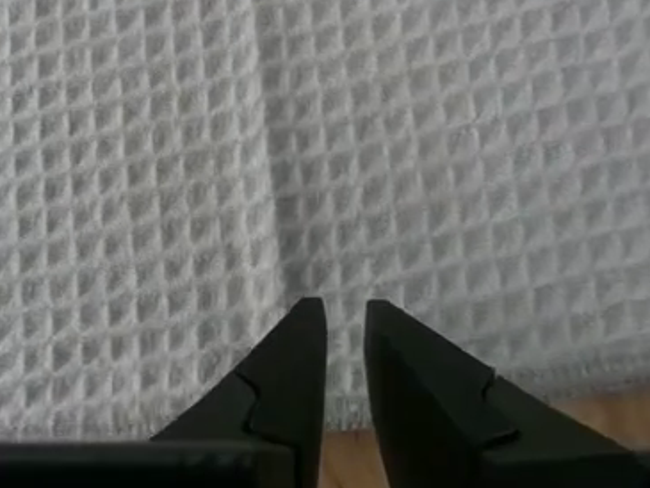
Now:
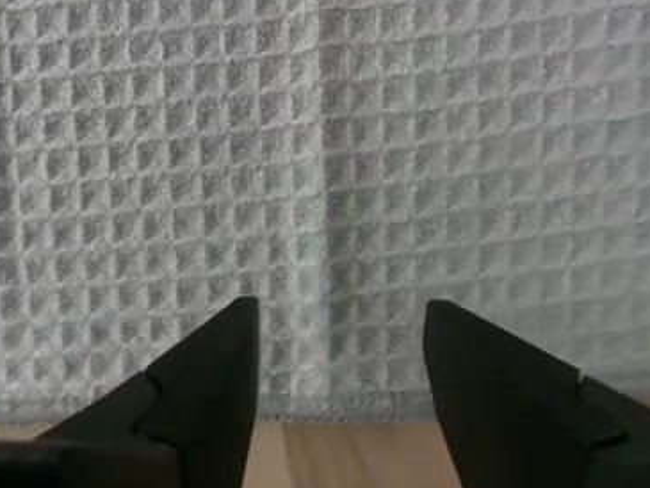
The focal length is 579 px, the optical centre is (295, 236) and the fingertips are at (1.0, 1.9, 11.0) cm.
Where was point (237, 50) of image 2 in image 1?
[188, 80]
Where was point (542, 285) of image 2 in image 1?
[500, 272]
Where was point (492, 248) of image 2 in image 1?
[444, 239]
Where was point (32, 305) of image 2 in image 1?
out of view
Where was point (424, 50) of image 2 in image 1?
[356, 64]
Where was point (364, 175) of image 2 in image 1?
[310, 178]
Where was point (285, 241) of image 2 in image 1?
[240, 250]
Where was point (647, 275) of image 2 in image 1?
[605, 254]
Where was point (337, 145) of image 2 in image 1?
[282, 153]
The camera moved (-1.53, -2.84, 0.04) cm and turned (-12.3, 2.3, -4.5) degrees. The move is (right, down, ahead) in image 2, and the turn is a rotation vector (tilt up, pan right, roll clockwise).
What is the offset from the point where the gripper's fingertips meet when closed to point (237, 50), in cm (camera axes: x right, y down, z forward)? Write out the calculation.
Match in image 1: (188, 80)
Lens distortion: small
With the camera's turn undone = (188, 80) rotated by (12.3, -2.3, 4.5) degrees = (172, -76)
Disparity in y = -76 - 50 = -126 px
Pixels from centre = -76 - 236 = -312 px
Depth = (focal length * move down - pixels from centre * move ahead) / disparity = (579 * (-2.84) - (-312) * 0.04) / (-126) = (-1644.36 - (-12.48)) / (-126) = -1631.88 / (-126) = 13.0 cm
Right of the camera = (x - centre x) * depth / focal length = (237 - 295) * 13.0 / 579 = -1.3 cm
Down from the camera = (y - centre y) * depth / focal length = (50 - 236) * 13.0 / 579 = -4.2 cm
From the fingertips = (right, down, depth) - fingertips = (-1.3, -4.2, 13.0) - (1.0, 1.9, 11.0) = (-2.3, -6.1, 2.0) cm
Between the fingers? no
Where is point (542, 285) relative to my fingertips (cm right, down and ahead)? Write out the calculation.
Match in image 1: (500, 272)
Lens distortion: small
With the camera's turn undone = (500, 272) rotated by (12.3, -2.3, 4.5) degrees = (477, 163)
Disparity in y = 163 - 285 = -122 px
Pixels from centre = 163 - 236 = -73 px
Depth = (focal length * move down - pixels from centre * move ahead) / disparity = (579 * (-2.84) - (-73) * 0.04) / (-122) = (-1644.36 - (-2.92)) / (-122) = -1641.44 / (-122) = 13.5 cm
Right of the camera = (x - centre x) * depth / focal length = (542 - 295) * 13.5 / 579 = 5.8 cm
Down from the camera = (y - centre y) * depth / focal length = (285 - 236) * 13.5 / 579 = 1.1 cm
From the fingertips = (right, down, depth) - fingertips = (5.8, 1.1, 13.5) - (1.0, 1.9, 11.0) = (4.8, -0.8, 2.5) cm
Between the fingers? no
